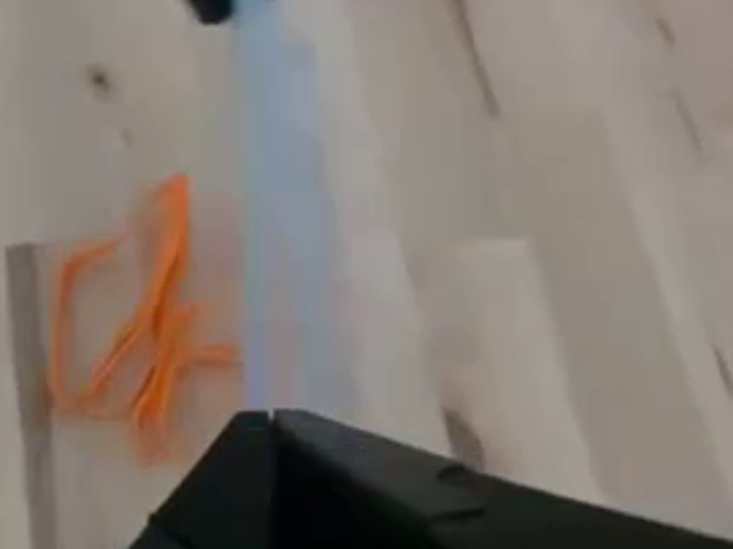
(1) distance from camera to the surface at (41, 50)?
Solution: 29.4 cm.
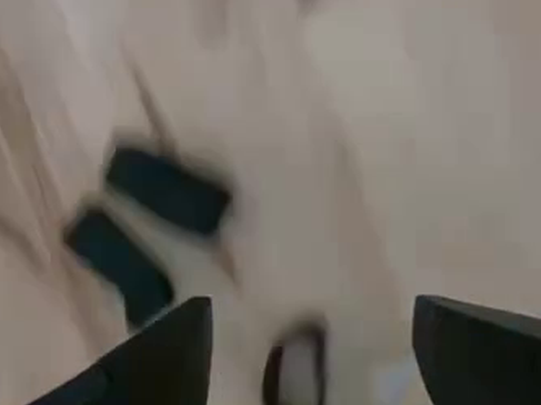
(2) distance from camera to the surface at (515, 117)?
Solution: 19.0 cm.
